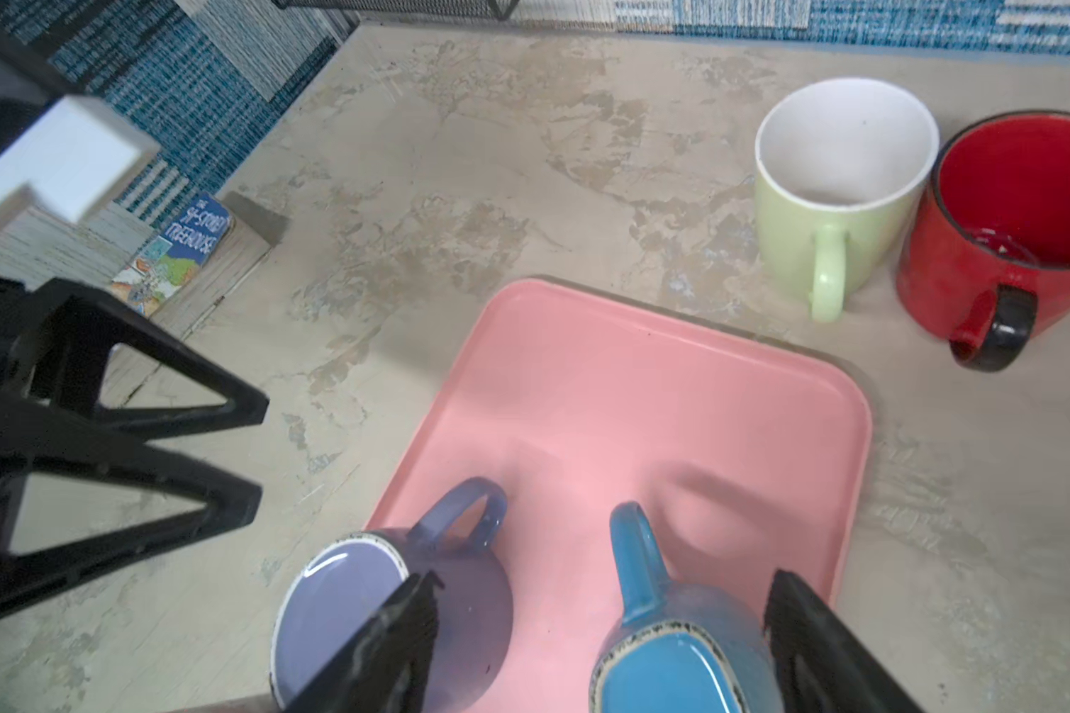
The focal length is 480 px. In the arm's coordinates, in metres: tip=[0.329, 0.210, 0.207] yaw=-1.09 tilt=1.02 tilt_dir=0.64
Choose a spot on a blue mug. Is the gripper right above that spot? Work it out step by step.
Blue mug: pixel (683, 699)
Going straight down, the gripper lands at: (661, 619)
Gap right in the picture ≈ 0.006 m
Gap up in the picture ≈ -0.021 m
Picture right, in the arm's axes = (cos(yaw), sin(yaw)) = (cos(-1.09), sin(-1.09)) = (0.462, -0.887)
Picture up, in the arm's axes = (-sin(yaw), cos(yaw)) = (0.887, 0.462)
Move = gap right × picture right + gap up × picture up = 0.006 × (0.462, -0.887) + (-0.021) × (0.887, 0.462) = (-0.016, -0.015) m
New position = tip + move = (0.329, 0.210) + (-0.016, -0.015) = (0.313, 0.195) m
Length of the move = √((-0.016)² + (-0.015)²) = 0.022 m
Lined up (within 0.02 m)? 0.022 ≥ 0.02, so no
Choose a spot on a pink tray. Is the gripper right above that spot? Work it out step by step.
Pink tray: pixel (598, 403)
Going straight down, the gripper lands at: (661, 619)
Gap right in the picture ≈ -0.048 m
Gap up in the picture ≈ 0.121 m
Picture right, in the arm's axes = (cos(yaw), sin(yaw)) = (cos(-1.09), sin(-1.09)) = (0.462, -0.887)
Picture up, in the arm's axes = (-sin(yaw), cos(yaw)) = (0.887, 0.462)
Move = gap right × picture right + gap up × picture up = -0.048 × (0.462, -0.887) + 0.121 × (0.887, 0.462) = (0.085, 0.098) m
New position = tip + move = (0.329, 0.210) + (0.085, 0.098) = (0.414, 0.308) m
Length of the move = √(0.085² + 0.098²) = 0.130 m
Lined up (within 0.02 m)? 0.130 ≥ 0.02, so no
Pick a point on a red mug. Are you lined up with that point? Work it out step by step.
Red mug: pixel (1047, 200)
Going straight down, the gripper lands at: (661, 619)
Gap right in the picture ≈ 0.215 m
Gap up in the picture ≈ 0.181 m
Picture right, in the arm's axes = (cos(yaw), sin(yaw)) = (cos(-1.09), sin(-1.09)) = (0.462, -0.887)
Picture up, in the arm's axes = (-sin(yaw), cos(yaw)) = (0.887, 0.462)
Move = gap right × picture right + gap up × picture up = 0.215 × (0.462, -0.887) + 0.181 × (0.887, 0.462) = (0.260, -0.107) m
New position = tip + move = (0.329, 0.210) + (0.260, -0.107) = (0.589, 0.103) m
Length of the move = √(0.260² + (-0.107)²) = 0.281 m
Lined up (within 0.02 m)? 0.281 ≥ 0.02, so no
